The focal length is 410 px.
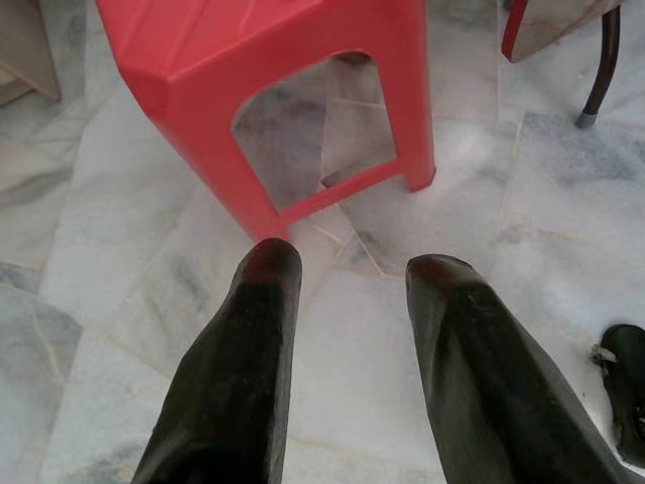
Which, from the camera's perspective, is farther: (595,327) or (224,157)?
(595,327)

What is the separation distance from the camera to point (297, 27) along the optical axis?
321 millimetres

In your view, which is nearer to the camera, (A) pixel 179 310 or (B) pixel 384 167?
(B) pixel 384 167

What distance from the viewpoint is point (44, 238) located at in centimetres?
85.6

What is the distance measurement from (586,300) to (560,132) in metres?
0.294

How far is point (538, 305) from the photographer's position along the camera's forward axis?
0.655 m

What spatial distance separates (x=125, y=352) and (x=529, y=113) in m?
0.866

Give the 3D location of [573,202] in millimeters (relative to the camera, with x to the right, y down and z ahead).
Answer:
(416, -65, 683)

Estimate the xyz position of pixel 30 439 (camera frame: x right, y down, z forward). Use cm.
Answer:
(-56.1, 37.6, 76.6)

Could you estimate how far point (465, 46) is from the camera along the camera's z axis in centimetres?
78.0

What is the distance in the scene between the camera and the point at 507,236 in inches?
27.12

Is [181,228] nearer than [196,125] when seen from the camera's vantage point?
No

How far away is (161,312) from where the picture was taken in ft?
2.517

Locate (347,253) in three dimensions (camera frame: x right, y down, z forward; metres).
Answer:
(0.036, 0.023, 0.726)

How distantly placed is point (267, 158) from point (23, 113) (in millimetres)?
614

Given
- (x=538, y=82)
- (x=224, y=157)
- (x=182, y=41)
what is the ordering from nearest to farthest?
(x=182, y=41)
(x=224, y=157)
(x=538, y=82)

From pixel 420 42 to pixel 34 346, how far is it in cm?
88.6

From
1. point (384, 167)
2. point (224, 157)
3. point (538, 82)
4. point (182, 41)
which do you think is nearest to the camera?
point (182, 41)

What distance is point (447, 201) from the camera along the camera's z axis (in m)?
0.720

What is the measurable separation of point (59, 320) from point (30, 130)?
44.6cm

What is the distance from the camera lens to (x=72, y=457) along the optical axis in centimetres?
74.2

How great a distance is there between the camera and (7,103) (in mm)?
924

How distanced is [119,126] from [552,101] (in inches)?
34.20
